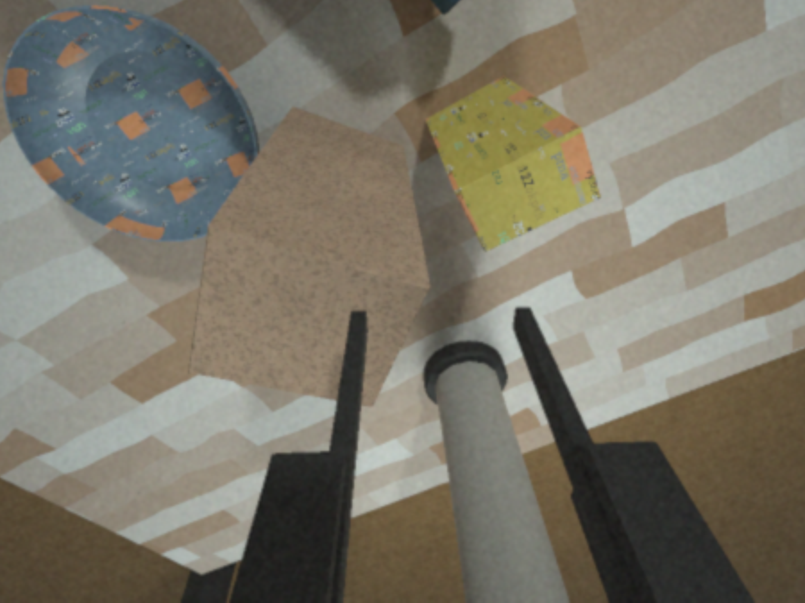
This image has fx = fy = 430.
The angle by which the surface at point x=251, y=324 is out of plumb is 90°.
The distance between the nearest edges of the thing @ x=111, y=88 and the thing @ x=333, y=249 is 1 centimeter.
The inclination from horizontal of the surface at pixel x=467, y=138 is 90°.
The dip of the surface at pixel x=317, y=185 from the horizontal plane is 90°.
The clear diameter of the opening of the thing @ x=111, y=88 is 14 centimeters.
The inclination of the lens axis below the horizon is 53°.
